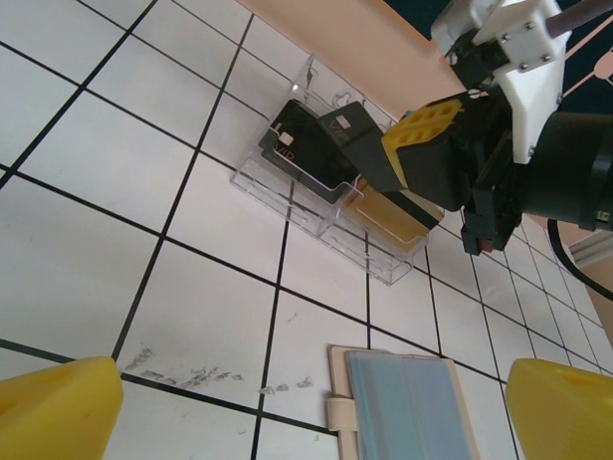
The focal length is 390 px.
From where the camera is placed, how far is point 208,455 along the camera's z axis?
0.753ft

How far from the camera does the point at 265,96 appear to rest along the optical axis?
45.7 cm

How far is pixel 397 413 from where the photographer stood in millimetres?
316

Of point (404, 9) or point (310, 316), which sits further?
point (404, 9)

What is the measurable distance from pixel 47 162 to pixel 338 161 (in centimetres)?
23.0

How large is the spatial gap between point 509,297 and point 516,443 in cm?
21.5

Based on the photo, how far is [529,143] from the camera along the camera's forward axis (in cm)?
19.1

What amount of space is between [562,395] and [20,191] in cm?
28.8

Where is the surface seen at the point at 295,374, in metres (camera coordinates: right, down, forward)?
(-0.008, 0.108, 0.292)

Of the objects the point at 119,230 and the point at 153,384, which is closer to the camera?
the point at 153,384

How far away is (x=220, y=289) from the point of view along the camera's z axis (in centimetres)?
29.1

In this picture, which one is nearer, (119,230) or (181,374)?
(181,374)

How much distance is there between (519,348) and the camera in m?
0.51

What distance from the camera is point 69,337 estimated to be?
21.9cm

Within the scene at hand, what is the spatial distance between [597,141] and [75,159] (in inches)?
12.35

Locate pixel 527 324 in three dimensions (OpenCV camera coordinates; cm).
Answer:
(31.6, 13.4, 55.4)

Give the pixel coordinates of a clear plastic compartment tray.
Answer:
(386, 266)

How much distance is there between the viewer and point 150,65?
370mm
